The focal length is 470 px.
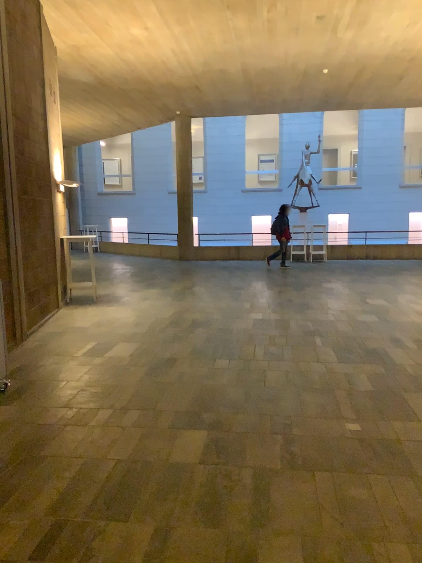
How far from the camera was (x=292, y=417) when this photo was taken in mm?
3518

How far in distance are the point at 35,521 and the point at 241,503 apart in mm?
1064

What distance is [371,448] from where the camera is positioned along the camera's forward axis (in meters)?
3.05

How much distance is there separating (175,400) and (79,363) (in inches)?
56.3

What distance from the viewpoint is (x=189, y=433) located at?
10.8ft

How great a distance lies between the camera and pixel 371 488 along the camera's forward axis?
261 centimetres

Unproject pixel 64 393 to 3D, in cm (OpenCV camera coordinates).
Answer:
(-126, 102, 402)

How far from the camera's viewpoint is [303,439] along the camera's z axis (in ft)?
10.4

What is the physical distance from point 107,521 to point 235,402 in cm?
166

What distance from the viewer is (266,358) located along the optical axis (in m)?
4.93

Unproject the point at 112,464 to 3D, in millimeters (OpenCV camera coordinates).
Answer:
(-607, 1169, 2891)

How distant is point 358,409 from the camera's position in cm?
365

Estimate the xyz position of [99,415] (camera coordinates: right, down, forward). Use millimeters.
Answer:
(-855, 1078, 3586)

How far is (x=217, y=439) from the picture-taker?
320cm

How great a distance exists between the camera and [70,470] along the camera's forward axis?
9.27 ft

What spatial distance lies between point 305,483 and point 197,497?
2.03 feet
